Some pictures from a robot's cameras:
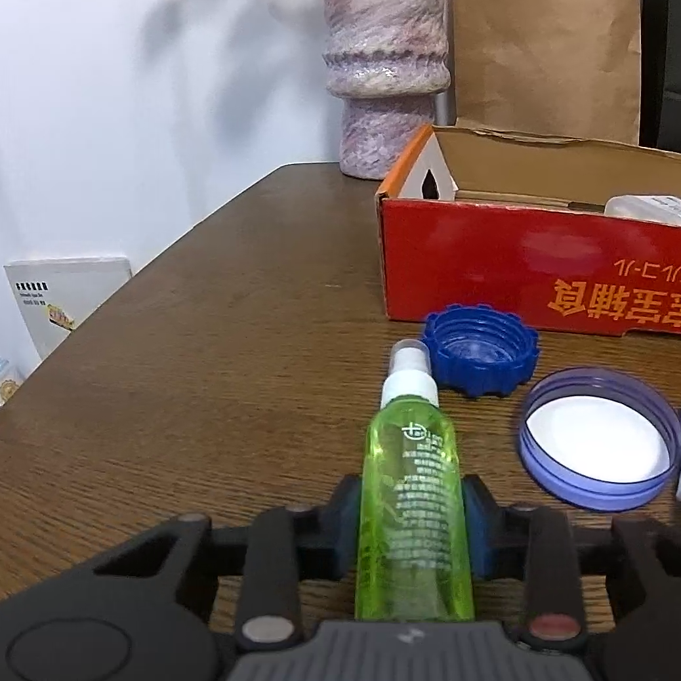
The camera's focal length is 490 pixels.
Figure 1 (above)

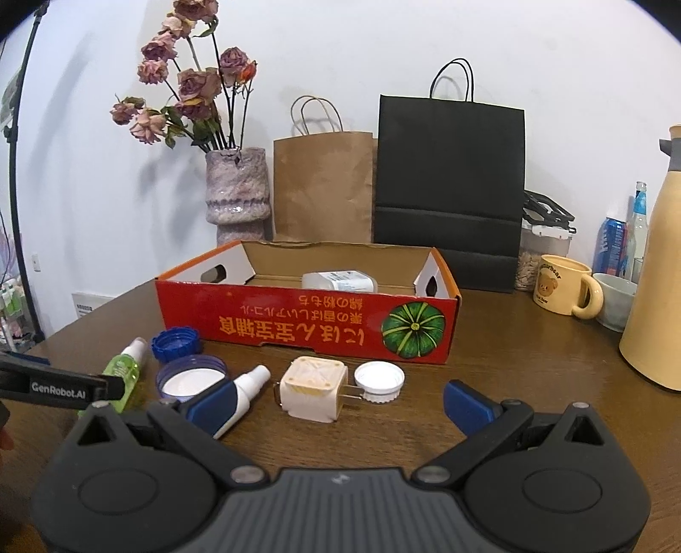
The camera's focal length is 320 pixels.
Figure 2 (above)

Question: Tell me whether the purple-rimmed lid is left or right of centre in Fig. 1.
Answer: right

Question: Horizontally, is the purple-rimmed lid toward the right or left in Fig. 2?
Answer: left

